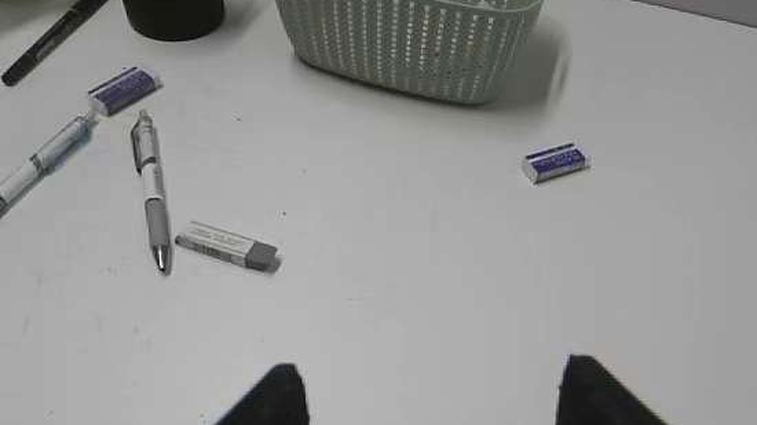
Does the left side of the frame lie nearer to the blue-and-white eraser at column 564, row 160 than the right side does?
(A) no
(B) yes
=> (A)
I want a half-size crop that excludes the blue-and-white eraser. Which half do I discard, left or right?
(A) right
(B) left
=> (A)
